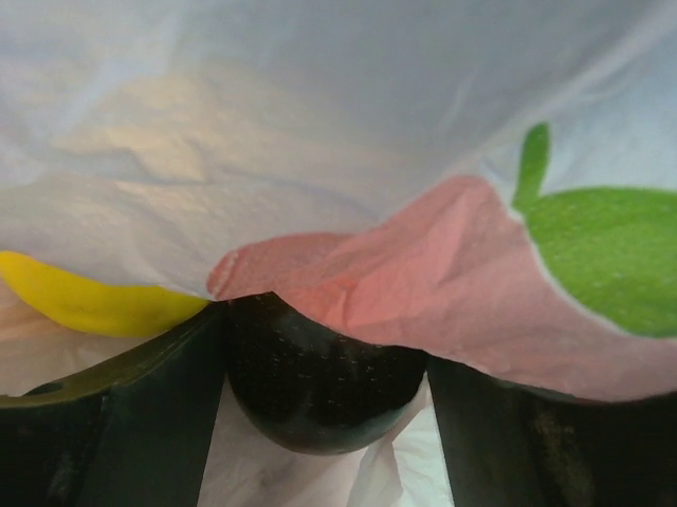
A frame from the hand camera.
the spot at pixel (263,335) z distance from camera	0.11 m
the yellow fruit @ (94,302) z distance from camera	0.11 m
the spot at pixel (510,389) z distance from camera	0.07 m
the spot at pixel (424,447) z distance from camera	0.19 m
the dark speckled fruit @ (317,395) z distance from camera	0.11 m
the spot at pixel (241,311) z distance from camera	0.12 m
